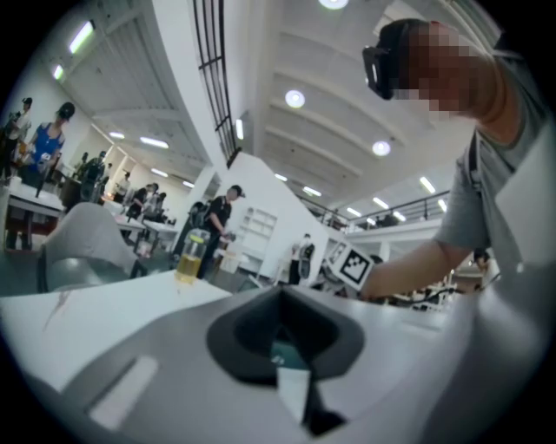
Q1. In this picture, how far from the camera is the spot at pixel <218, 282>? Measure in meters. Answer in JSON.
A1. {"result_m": 2.44}

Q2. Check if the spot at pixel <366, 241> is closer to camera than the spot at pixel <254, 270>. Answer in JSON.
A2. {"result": false}

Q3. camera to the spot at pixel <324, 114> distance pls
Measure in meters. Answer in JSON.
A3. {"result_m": 4.14}

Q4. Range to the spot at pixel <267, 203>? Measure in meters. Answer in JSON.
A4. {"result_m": 3.99}

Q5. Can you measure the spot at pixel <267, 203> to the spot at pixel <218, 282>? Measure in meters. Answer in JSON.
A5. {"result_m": 2.56}

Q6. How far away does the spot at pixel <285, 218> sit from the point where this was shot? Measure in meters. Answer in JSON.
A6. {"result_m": 4.03}

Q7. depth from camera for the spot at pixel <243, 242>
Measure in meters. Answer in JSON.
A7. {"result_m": 3.63}

